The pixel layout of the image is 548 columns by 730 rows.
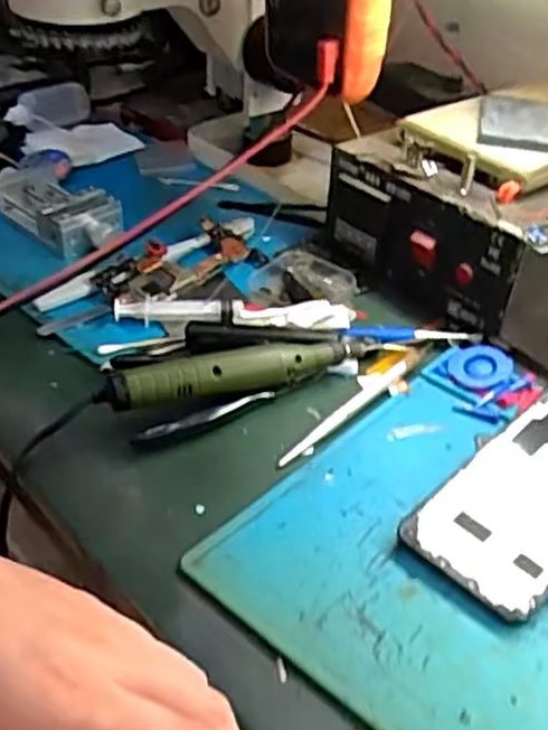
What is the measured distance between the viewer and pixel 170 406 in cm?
44.1

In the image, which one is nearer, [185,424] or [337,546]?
[337,546]

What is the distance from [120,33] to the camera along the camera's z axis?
53.2cm

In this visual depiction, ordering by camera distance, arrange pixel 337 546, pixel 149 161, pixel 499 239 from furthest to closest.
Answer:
pixel 149 161, pixel 499 239, pixel 337 546

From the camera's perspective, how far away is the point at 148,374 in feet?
1.434

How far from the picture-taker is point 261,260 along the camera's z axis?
583mm

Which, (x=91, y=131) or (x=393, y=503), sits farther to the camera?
(x=91, y=131)

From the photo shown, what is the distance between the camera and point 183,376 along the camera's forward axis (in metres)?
0.441

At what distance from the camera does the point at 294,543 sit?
0.381 m

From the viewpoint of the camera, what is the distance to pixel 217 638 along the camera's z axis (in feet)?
1.124

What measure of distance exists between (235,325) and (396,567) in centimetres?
20.4

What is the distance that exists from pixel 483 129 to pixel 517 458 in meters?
0.244

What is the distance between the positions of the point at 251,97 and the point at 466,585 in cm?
42.4

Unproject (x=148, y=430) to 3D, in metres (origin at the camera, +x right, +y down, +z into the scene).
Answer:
(-0.069, 0.036, 0.426)

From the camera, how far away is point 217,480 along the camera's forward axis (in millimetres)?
421

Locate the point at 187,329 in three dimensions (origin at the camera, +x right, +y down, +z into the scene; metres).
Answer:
(-0.055, -0.022, 0.501)

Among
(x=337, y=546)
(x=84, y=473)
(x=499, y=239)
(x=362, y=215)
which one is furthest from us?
(x=362, y=215)

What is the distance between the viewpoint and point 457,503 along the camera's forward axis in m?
0.390

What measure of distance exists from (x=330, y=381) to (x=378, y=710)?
224mm

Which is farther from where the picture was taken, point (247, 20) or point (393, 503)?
point (247, 20)

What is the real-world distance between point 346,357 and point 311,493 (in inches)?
4.55

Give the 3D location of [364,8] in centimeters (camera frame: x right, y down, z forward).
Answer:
(5.1, -20.3, 46.2)

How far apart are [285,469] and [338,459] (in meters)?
0.030
